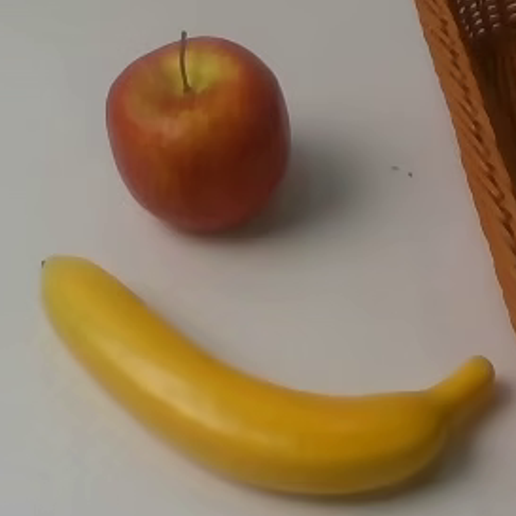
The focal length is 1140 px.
Prompt: Looking at the apple, how wide is it in millimetres? Digits only.
Response: 77

Prompt: Give an estimate of the distance between the banana @ (252, 395) and the basket @ (481, 157). (in millimetres) Digits only.
Response: 132

